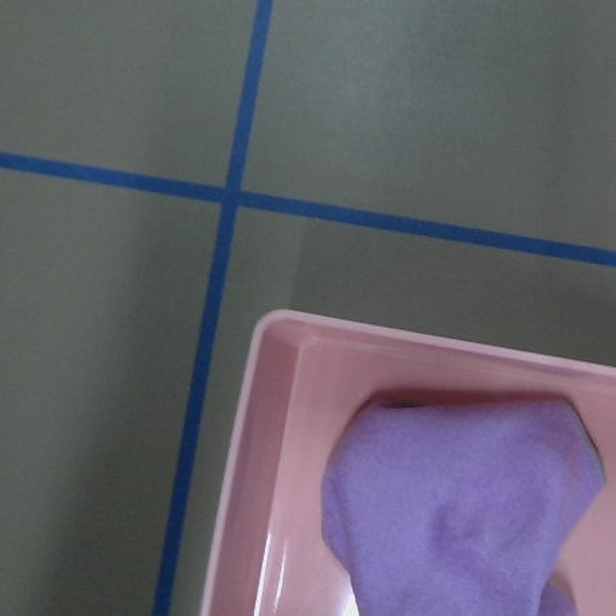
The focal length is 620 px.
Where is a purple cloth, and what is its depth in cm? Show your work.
Location: (455, 531)
Edge pixels: (322, 521), (577, 521)
Apparent size = 577 - 322 = 255 px
Actual size ≈ 15.3 cm
Depth = focal length × actual size / apparent size = 620 × 15.3 / 255 = 37.2 cm
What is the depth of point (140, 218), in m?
0.398
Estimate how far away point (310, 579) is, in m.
0.386
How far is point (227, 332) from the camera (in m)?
0.396
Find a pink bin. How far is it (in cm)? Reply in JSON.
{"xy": [266, 443], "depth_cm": 34.6}
